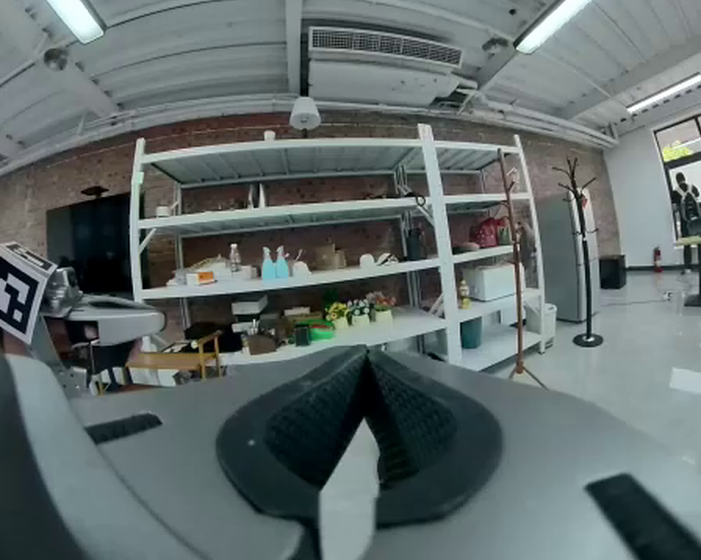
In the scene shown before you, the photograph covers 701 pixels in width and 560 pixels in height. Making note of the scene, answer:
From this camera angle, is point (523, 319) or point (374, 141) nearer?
point (374, 141)

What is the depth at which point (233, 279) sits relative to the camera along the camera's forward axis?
134.3 centimetres

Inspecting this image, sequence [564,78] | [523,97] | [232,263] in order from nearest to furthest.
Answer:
[232,263] → [564,78] → [523,97]

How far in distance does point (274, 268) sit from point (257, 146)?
0.75m

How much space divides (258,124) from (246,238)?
1.05 meters

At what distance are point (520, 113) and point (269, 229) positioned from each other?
2.96 meters

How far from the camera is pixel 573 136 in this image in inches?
92.70

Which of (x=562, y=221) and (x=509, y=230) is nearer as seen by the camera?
(x=509, y=230)

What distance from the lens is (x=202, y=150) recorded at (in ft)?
3.90

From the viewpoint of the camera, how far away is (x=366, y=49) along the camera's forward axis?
1199 millimetres

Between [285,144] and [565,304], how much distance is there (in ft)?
10.53

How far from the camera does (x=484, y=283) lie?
1.68 metres

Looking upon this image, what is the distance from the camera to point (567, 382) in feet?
4.28

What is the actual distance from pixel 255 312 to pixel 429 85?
235.9cm

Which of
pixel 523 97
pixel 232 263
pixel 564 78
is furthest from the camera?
pixel 523 97

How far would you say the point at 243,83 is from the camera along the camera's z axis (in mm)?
1689

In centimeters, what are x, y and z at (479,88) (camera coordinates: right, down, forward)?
(131.8, -192.9, 170.5)

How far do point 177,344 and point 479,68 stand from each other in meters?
3.62

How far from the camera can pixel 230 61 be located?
4.555 ft

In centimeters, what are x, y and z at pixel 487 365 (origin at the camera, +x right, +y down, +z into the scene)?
(101.3, 68.2, 162.1)

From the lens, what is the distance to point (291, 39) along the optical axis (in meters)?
1.11

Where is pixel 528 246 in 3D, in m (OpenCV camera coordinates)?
(1.106, -0.173, 1.235)

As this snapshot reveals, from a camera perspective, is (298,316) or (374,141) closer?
(374,141)
